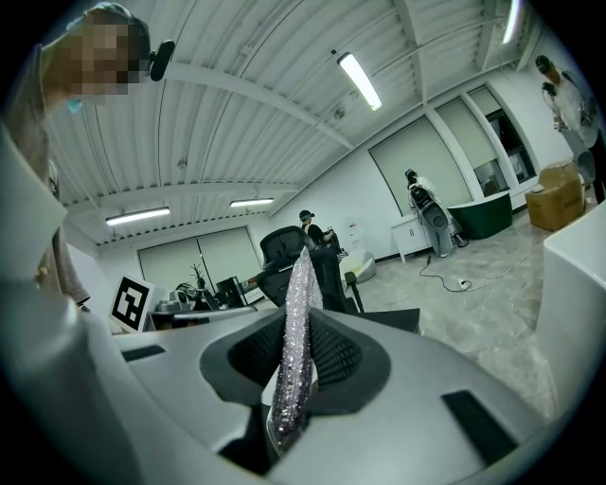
the depth at the point at [296, 124]?
(A) 1.03 m (B) 2.00 m
-> B
How far away from the viewer does the point at [384, 266] sit?
(A) 5.30 m (B) 2.73 m
-> B
Which is more close to camera, the point at [191, 203] or the point at [416, 264]?
(A) the point at [416, 264] (B) the point at [191, 203]
-> A
Less than 1 m between the lens and the point at [343, 132]?
(A) Yes (B) No
-> B
depth check: the point at [186, 198] vs the point at [218, 278], which is farther
(A) the point at [186, 198] (B) the point at [218, 278]
-> B
The point at [191, 203] is how far from the point at [416, 264]?
(A) 4.77 m (B) 7.55 m (C) 3.01 m
-> A
